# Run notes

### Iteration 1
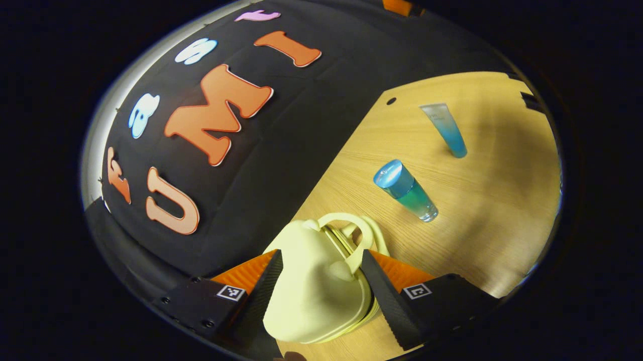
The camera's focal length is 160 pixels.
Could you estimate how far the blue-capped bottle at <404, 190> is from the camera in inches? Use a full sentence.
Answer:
The camera depth at the blue-capped bottle at <404, 190> is 7.4 inches.

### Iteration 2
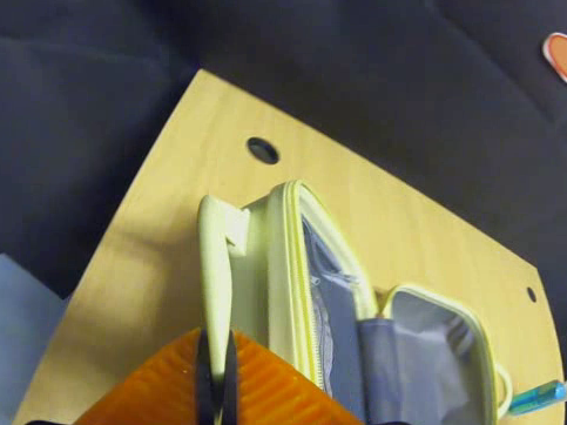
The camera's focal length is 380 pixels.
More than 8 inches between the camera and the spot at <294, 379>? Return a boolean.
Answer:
False
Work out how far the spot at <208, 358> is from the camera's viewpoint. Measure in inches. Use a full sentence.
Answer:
The distance from the camera to the spot at <208, 358> is 4.5 inches.
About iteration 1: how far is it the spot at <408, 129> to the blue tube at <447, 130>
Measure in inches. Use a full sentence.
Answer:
distance from the spot at <408, 129> to the blue tube at <447, 130> is roughly 9.8 inches
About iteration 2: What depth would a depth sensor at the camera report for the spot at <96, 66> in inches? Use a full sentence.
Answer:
In camera coordinates, the spot at <96, 66> has a depth of 18.6 inches.
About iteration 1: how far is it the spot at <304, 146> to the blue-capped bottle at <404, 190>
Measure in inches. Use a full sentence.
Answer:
The vector from the spot at <304, 146> to the blue-capped bottle at <404, 190> has a length of 21.0 inches.
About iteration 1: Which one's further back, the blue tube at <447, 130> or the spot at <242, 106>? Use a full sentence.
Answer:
Between the blue tube at <447, 130> and the spot at <242, 106>, the object deeper in the scene is the spot at <242, 106>.
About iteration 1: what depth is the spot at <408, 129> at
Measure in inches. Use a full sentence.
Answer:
In camera coordinates, the spot at <408, 129> has a depth of 17.5 inches.
